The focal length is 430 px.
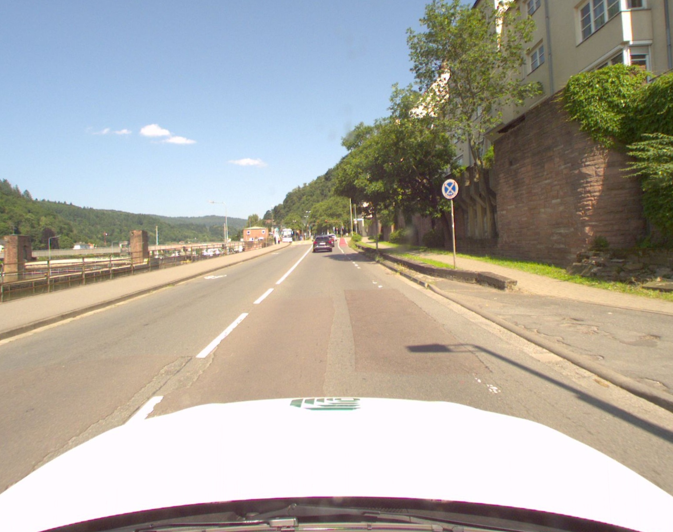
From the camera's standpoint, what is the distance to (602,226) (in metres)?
12.4

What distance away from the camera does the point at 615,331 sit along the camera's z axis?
20.7 feet

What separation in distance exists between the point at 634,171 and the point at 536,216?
149 inches

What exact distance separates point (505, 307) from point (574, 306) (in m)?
1.19

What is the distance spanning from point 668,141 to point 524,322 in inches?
248

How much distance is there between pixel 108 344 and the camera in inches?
261

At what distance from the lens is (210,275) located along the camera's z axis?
827 inches

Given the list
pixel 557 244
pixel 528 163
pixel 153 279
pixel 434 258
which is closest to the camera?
pixel 557 244

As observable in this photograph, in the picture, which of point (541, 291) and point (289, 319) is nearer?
point (289, 319)

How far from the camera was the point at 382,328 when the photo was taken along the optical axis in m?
7.09

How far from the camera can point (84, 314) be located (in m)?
10.6

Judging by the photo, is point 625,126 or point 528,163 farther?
point 528,163

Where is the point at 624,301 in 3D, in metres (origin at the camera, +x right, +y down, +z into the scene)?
(5.33, 0.64, 8.29)

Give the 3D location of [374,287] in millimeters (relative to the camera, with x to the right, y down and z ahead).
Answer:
(1097, 593, 12890)

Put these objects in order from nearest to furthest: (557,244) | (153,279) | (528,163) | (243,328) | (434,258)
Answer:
(243,328), (557,244), (528,163), (153,279), (434,258)

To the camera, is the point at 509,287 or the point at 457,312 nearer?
the point at 457,312

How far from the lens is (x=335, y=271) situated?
61.4 ft

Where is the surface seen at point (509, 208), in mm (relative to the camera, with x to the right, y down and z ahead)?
(6990, -2326, 17643)

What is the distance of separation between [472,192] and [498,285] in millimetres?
13094

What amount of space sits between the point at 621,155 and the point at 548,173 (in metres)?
2.69

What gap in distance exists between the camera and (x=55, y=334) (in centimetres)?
796

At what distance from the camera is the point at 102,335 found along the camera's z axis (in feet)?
24.0

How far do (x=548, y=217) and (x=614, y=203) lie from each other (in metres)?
2.66
